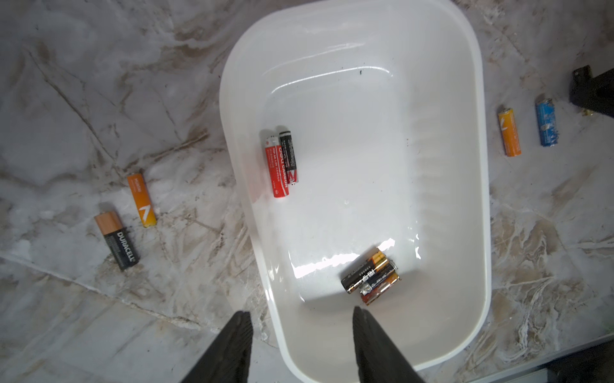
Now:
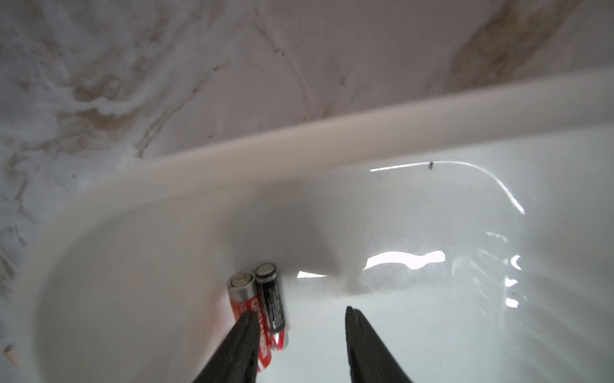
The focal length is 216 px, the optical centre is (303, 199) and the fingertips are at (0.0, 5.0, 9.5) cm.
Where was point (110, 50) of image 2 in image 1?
[201, 14]
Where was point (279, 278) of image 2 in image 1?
[292, 139]
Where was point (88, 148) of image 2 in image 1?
[178, 68]
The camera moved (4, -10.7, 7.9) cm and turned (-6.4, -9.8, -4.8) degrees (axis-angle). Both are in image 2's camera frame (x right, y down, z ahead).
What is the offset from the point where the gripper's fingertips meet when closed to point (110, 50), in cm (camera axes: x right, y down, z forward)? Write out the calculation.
In image 1: (201, 14)
Lens distortion: small
With the camera's turn undone = (201, 14) rotated by (6.4, 9.8, 4.8) degrees = (252, -26)
Shift in x = 252 − 110 = 142 px
Pixels from centre = 252 − 303 = -51 px
Depth = (focal length × move right − pixels from centre × move ahead) / shift = (216 × 4 − (-51) × 7.9) / 142 = (864 − (-402.9)) / 142 = 1266.9 / 142 = 8.9 cm
Right of the camera ≈ -8.0 cm
Down from the camera ≈ -5.8 cm
From the fingertips = (right, down, depth) − fingertips = (-8.0, -5.8, 8.9) − (0.0, 5.0, 9.5) = (-8.0, -10.8, -0.6) cm
If I closed now, would that point be between the fingertips? no
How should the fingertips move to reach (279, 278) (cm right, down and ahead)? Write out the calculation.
In image 1: (292, 139)
Lens distortion: small, but non-square pixels can throw off triangulation
Estimated depth ≈ 11.0 cm
Right of the camera ≈ -1.2 cm
Down from the camera ≈ 3.7 cm
From the fingertips = (right, down, depth) − fingertips = (-1.2, 3.7, 11.0) − (0.0, 5.0, 9.5) = (-1.2, -1.3, 1.5) cm
If I closed now, would that point be between the fingertips? no
